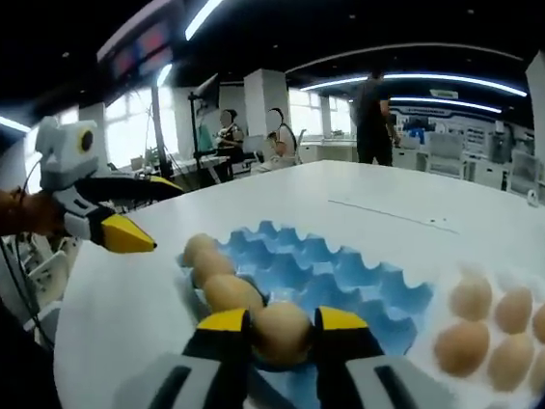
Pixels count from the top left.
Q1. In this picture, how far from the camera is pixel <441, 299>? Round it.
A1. 10 cm

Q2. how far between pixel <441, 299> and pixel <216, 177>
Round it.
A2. 224 cm

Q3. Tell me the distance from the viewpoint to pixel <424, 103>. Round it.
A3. 440 cm

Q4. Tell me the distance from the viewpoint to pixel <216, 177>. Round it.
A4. 218 cm

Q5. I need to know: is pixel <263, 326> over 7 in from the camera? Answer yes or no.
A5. no

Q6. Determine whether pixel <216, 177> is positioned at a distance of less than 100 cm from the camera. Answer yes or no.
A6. no

